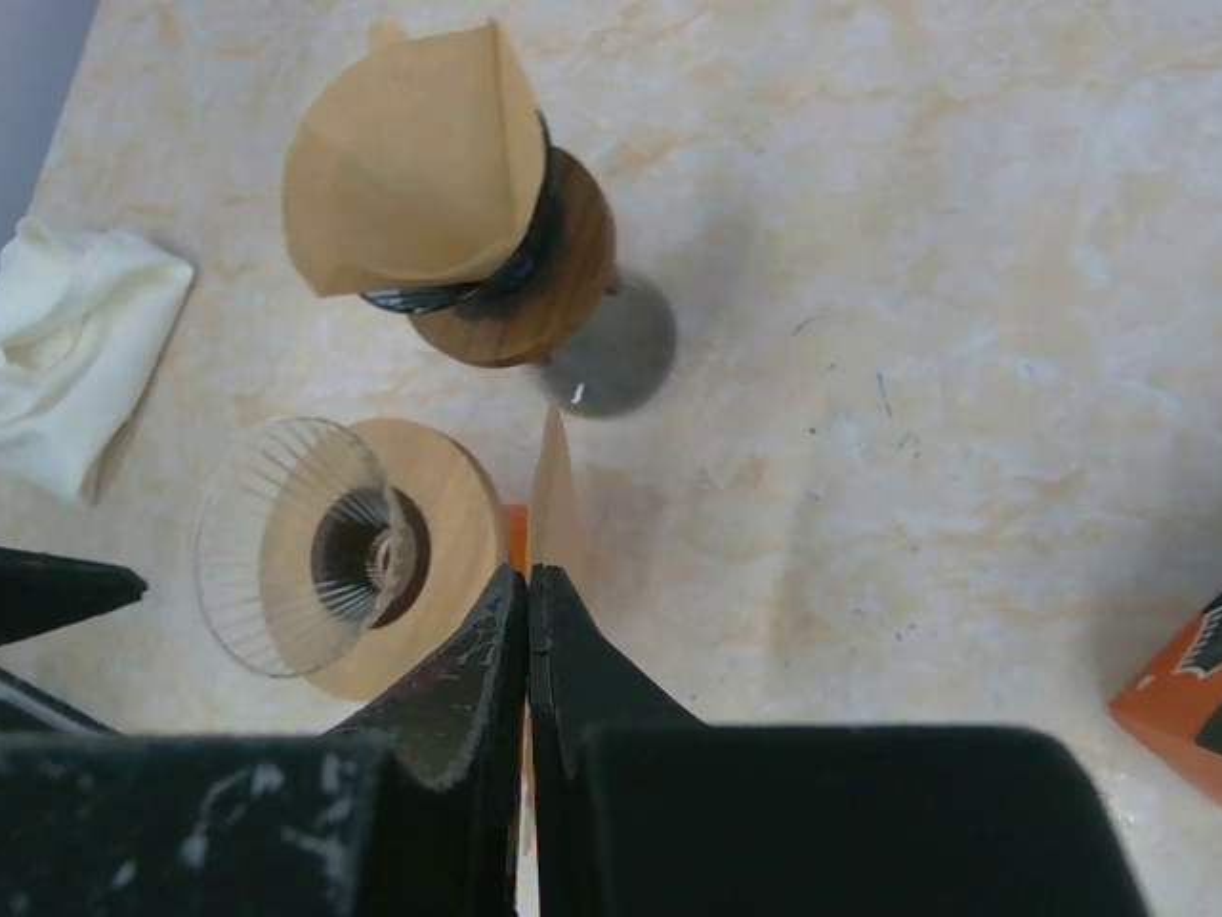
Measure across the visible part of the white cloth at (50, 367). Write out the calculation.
True size ≈ 20.2 cm
Opposite edges: (5, 468), (112, 232)
Size in pixels = √((112 − 5)² + (468 − 232)²) = 259 px
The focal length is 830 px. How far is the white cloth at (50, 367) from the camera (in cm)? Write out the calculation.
Distance = focal length × true size / size in pixels = 830 × 20.2 / 259 = 64.7 cm
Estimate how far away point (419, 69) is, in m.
0.294
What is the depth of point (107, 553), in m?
0.610
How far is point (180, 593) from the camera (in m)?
0.575
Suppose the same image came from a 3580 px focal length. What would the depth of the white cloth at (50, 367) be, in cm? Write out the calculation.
Distance = focal length × true size / size in pixels = 3580 × 20.2 / 259 = 279.2 cm
